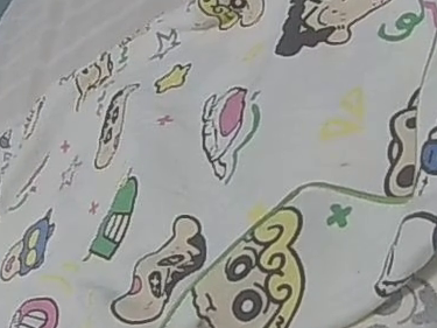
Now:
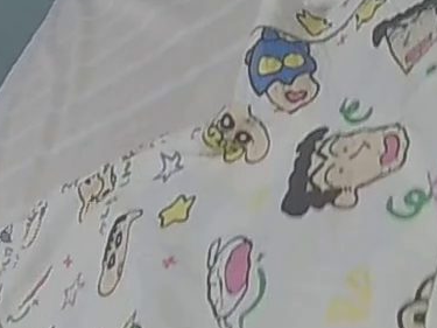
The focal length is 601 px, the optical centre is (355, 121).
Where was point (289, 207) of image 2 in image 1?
[283, 49]
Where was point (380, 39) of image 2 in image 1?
out of view
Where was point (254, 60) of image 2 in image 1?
out of view
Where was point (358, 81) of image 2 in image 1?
out of view
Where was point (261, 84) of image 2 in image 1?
out of view
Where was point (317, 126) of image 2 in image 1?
out of view
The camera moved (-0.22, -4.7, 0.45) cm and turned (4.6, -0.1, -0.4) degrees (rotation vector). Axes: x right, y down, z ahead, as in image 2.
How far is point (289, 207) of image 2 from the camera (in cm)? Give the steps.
Same point in image 1: (283, 49)
Lens distortion: small
Without the rotation = (283, 49) rotated by (-4.6, 0.1, 0.4) degrees = (285, 97)
Disparity in y = 97 − 207 = -110 px
Pixels from centre = 97 − 121 = -24 px
Depth = (focal length × move down − pixels from centre × move ahead) ÷ disparity = (601 × (-4.7) − (-24) × 0.45) ÷ (-110) = (-2824.7 − (-10.8)) ÷ (-110) = -2813.9 ÷ (-110) = 25.6 cm
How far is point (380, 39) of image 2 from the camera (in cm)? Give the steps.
Same point in image 1: out of view, so can't triangulate
Depth ≈ 27.3 cm
